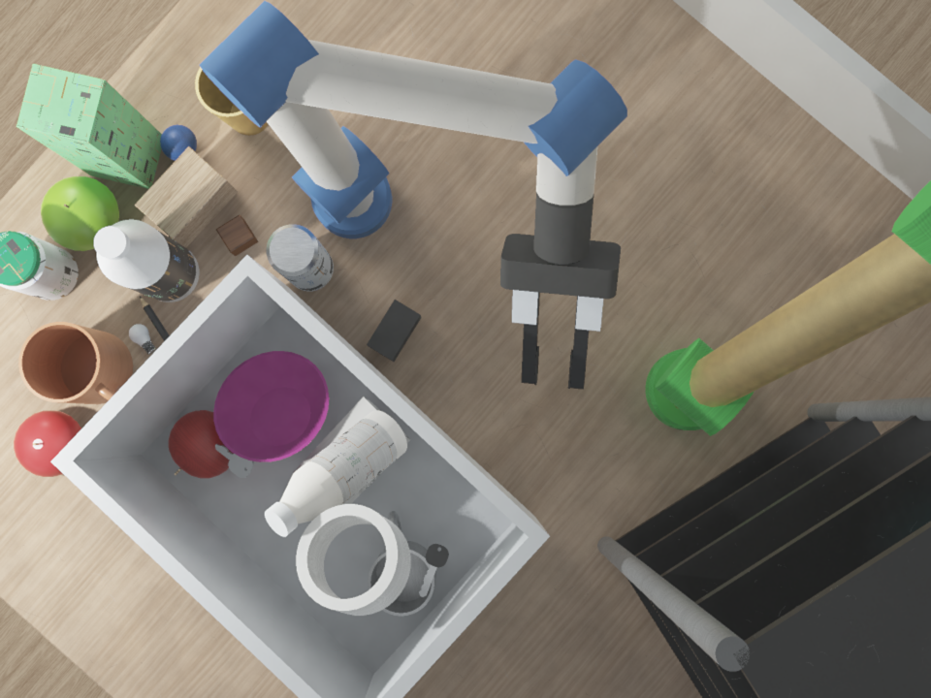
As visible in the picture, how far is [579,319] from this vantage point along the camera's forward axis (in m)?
1.070

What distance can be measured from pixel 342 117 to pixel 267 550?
49.1 centimetres

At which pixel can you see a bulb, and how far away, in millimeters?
(142, 337), 1234 millimeters

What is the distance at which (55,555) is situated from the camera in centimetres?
123.6

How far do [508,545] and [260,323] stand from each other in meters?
0.371

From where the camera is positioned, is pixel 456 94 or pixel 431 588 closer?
pixel 456 94

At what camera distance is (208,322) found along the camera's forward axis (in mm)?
1046

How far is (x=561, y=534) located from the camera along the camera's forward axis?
1.238 metres

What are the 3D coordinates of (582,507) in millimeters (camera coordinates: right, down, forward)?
(129, 175, 1240)

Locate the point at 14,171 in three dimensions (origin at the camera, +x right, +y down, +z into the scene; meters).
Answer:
(-0.826, -0.325, 2.050)

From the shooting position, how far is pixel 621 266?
1.258 metres

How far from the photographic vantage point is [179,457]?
117.4cm

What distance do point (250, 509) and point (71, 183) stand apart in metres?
0.400

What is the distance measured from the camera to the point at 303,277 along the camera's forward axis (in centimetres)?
114.5

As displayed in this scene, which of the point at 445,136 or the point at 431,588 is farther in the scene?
the point at 445,136

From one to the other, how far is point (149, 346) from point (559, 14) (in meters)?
0.594

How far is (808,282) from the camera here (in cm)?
125.6

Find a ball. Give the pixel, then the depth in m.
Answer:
[177, 141], 1.228 m

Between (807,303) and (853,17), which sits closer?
(807,303)
